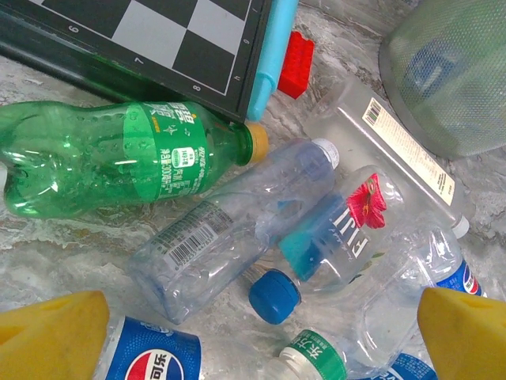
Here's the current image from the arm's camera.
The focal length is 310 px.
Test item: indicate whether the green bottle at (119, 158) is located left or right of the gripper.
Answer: left
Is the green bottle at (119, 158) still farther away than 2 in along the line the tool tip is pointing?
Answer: yes
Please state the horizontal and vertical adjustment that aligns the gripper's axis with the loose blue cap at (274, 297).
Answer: right by 0.9 cm / down by 7.4 cm
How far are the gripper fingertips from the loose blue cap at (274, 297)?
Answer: 10.9 cm
